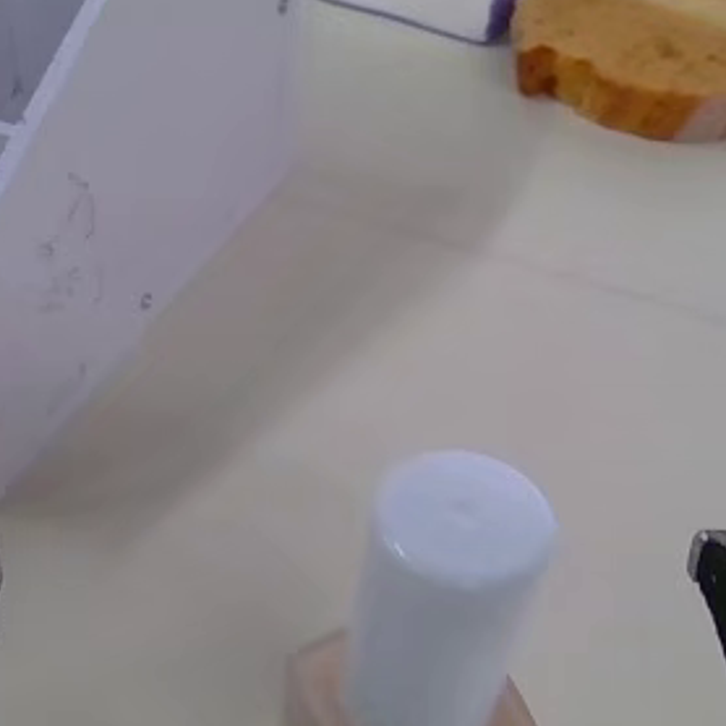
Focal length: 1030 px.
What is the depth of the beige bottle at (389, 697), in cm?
16.3
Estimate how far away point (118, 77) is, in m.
0.256
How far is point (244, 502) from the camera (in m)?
0.279
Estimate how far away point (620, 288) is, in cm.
35.1
